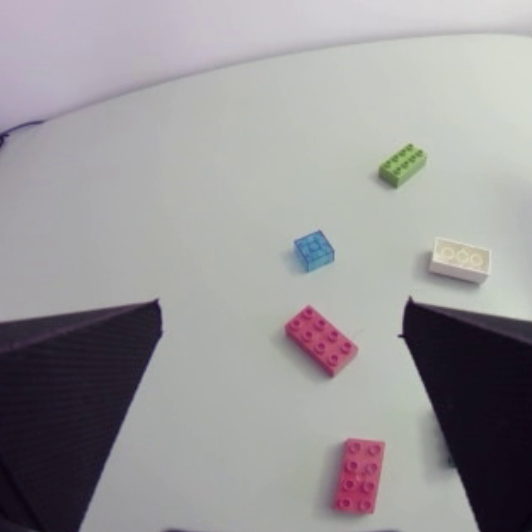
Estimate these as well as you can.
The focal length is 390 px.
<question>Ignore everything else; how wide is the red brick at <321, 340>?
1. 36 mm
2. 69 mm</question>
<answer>1. 36 mm</answer>
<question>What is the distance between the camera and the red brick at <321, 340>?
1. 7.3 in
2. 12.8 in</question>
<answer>2. 12.8 in</answer>
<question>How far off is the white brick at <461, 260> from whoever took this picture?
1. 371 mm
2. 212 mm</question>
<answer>1. 371 mm</answer>
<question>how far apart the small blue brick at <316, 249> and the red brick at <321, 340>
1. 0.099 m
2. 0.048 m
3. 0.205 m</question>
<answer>1. 0.099 m</answer>
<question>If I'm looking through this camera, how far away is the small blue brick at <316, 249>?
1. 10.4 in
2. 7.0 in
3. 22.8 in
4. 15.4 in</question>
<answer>4. 15.4 in</answer>
